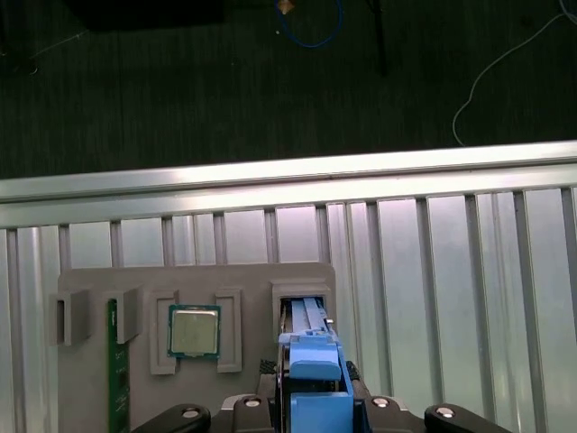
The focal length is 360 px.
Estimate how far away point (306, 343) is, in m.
0.133
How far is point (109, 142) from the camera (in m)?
1.064
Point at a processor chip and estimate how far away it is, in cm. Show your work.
Pixel: (194, 331)
Opposite edges: (193, 358), (194, 306)
Size in pixels = √((194 - 193)² + (358 - 306)²) = 52 px
Real size ≈ 3.6 cm
Distance = focal length × real size / size in pixels = 360 × 3.6 / 52 = 24.9 cm
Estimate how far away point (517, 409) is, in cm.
27.7
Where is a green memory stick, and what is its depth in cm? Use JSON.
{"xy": [113, 362], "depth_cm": 24.2}
